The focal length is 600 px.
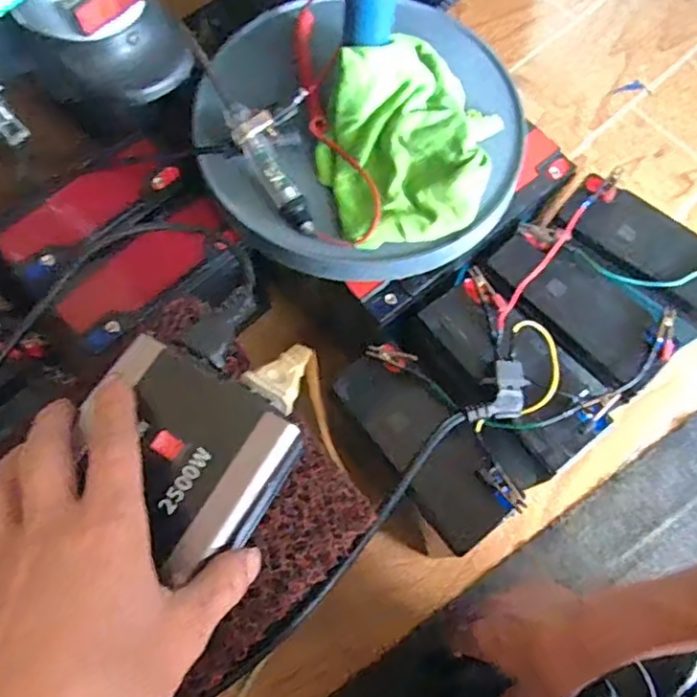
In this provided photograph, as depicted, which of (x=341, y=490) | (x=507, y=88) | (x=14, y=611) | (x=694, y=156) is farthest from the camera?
(x=694, y=156)

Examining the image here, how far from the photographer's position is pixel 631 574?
1.981ft

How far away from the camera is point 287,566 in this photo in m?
0.353

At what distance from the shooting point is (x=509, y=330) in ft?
1.610

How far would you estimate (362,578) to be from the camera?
60.2cm

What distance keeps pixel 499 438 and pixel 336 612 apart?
245mm

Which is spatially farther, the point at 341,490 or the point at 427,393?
the point at 427,393

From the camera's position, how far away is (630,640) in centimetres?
38.2

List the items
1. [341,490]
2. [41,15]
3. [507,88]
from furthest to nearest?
[507,88], [41,15], [341,490]

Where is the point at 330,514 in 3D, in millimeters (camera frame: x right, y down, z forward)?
(-11, 100, 363)

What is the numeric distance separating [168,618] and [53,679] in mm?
45

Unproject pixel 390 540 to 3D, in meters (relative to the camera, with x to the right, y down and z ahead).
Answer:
(0.042, 0.193, 0.607)

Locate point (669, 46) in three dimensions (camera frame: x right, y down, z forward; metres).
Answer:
(0.441, -0.415, 0.829)

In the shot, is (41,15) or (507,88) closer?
(41,15)

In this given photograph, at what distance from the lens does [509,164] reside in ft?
1.770

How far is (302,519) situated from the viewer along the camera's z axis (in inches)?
14.19

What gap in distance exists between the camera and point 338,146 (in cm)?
50.7

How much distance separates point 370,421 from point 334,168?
0.216 meters

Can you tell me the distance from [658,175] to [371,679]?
68.9 centimetres

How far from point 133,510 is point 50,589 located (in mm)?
42

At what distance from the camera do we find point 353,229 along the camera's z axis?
0.497 meters

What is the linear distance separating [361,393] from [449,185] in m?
0.184
